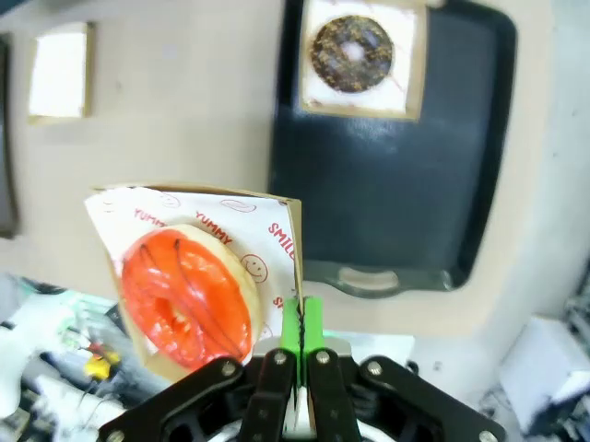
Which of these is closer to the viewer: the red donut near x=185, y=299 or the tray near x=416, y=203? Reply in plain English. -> The red donut is nearer the lens.
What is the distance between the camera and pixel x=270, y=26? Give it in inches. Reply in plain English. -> 13.6 in.
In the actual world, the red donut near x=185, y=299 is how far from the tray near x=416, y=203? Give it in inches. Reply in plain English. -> It comes to 13.6 in.
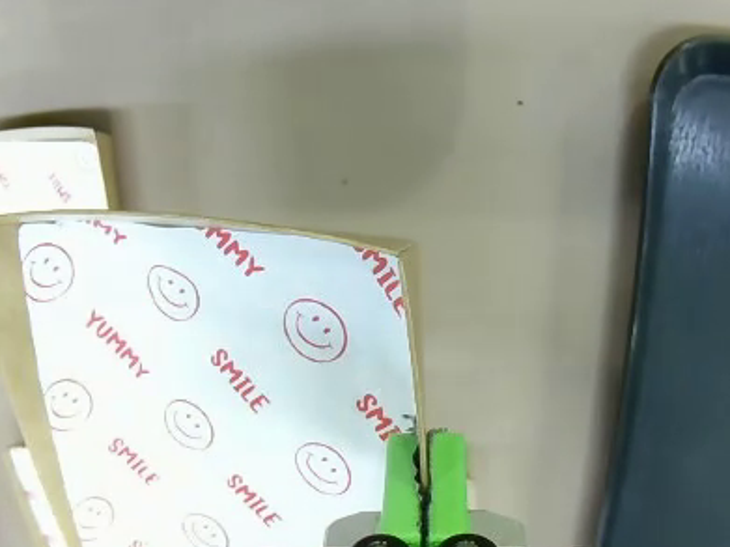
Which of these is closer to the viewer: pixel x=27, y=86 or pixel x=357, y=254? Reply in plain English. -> Pixel x=357, y=254 is nearer the lens.
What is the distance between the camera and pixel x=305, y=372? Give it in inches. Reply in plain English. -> 6.4 in.
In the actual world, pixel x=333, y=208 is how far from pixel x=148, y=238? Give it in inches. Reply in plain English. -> It comes to 7.6 in.
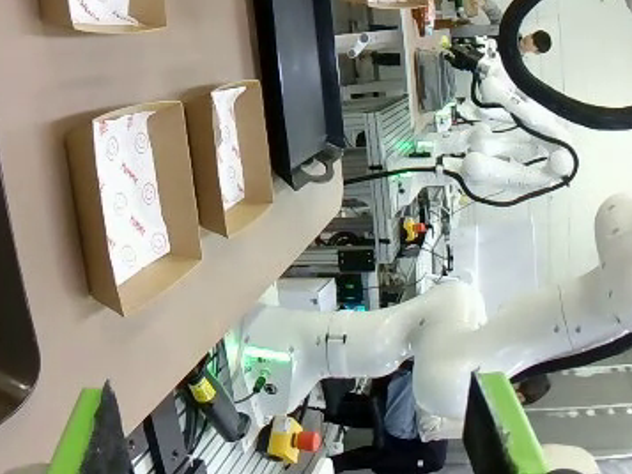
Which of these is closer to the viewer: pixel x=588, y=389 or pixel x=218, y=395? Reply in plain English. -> Pixel x=218, y=395 is nearer the lens.
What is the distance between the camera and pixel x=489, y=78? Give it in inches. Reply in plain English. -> 103.6 in.
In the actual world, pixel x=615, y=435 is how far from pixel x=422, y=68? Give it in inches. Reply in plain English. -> It comes to 128.7 in.
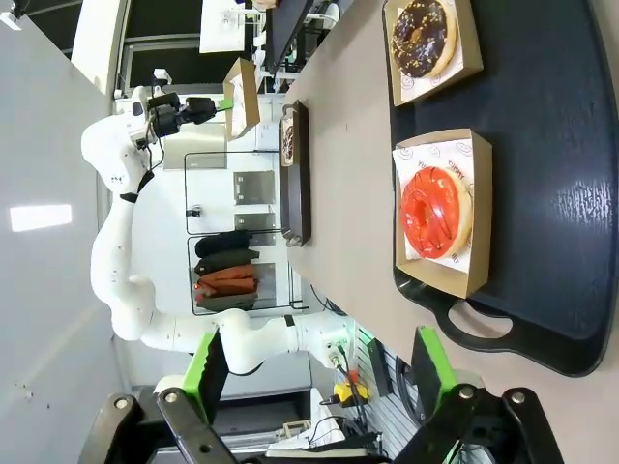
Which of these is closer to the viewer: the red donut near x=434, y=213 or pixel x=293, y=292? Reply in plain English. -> The red donut near x=434, y=213 is nearer the lens.
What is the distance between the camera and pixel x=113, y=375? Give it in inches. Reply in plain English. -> 125.5 in.
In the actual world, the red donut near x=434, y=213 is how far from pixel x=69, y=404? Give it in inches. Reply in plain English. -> It comes to 118.9 in.
